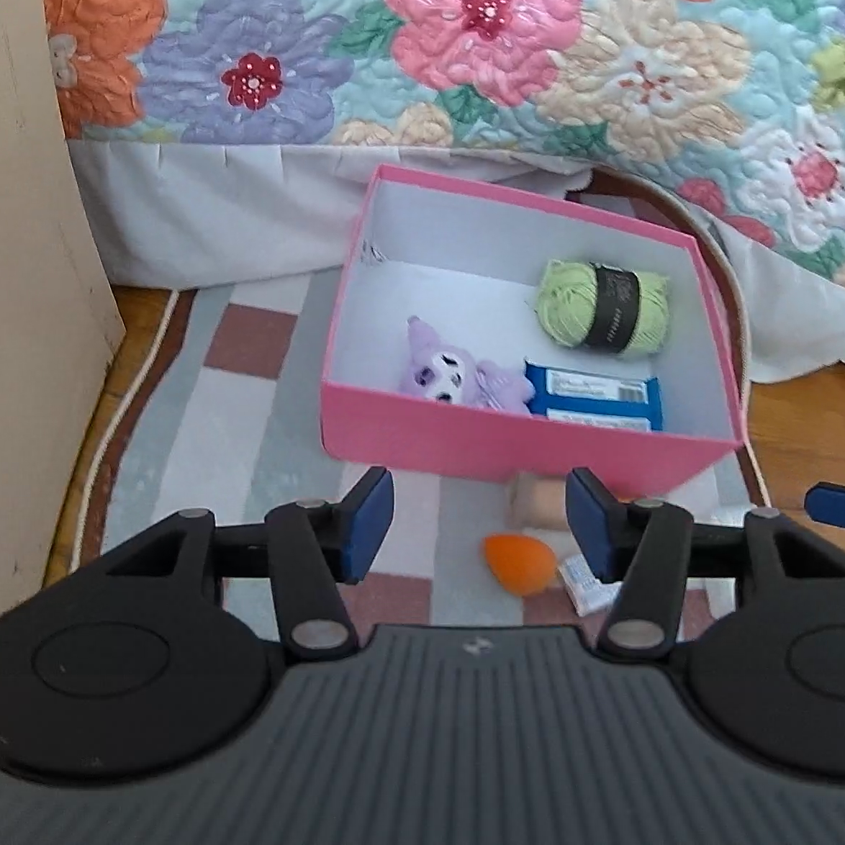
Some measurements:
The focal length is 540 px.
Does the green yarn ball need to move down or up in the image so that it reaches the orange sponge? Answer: down
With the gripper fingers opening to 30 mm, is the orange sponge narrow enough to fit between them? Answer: nope
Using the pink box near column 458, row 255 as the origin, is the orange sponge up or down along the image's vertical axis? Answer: down
